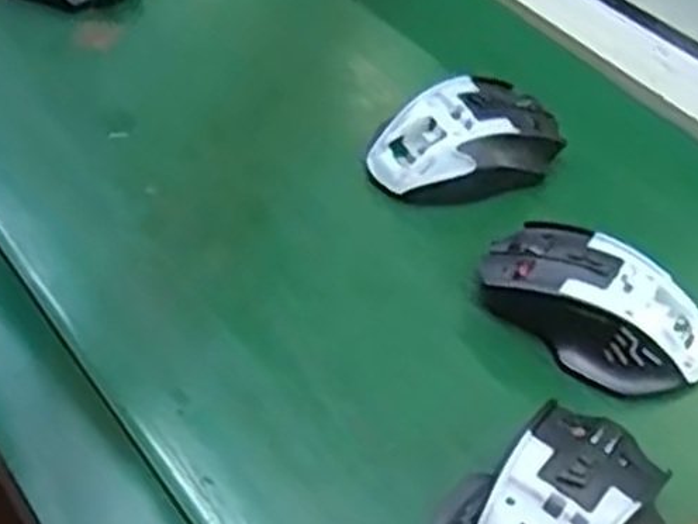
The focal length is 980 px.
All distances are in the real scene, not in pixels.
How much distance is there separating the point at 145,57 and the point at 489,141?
232mm

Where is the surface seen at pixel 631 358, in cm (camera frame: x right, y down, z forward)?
(13.3, 4.6, 47.8)

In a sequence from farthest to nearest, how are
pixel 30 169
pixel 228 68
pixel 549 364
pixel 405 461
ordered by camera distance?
pixel 228 68 > pixel 30 169 > pixel 549 364 > pixel 405 461

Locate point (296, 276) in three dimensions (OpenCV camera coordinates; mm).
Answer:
(-28, 8, 514)

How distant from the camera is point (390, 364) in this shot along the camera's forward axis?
48.5 centimetres

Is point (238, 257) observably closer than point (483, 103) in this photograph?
Yes

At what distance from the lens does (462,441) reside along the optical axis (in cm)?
45.5

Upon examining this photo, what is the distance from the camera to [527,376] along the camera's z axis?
488 mm

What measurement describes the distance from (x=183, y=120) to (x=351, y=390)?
0.686 feet

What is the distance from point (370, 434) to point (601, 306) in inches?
5.01

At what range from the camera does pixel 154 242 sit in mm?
529

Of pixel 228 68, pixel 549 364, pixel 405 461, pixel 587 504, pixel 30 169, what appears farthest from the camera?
pixel 228 68

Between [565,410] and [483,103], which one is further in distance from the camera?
[483,103]

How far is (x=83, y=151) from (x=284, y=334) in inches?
6.90

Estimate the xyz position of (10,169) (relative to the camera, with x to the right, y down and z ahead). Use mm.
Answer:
(-195, -53, 554)

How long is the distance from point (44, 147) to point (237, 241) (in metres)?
0.137

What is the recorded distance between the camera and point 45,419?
0.425 meters

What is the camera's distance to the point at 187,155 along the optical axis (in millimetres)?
562

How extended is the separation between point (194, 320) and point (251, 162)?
119 millimetres

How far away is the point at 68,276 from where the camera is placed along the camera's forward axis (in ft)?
1.673

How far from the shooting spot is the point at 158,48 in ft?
2.074

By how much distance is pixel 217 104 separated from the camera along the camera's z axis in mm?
590

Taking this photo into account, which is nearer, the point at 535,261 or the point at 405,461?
the point at 405,461
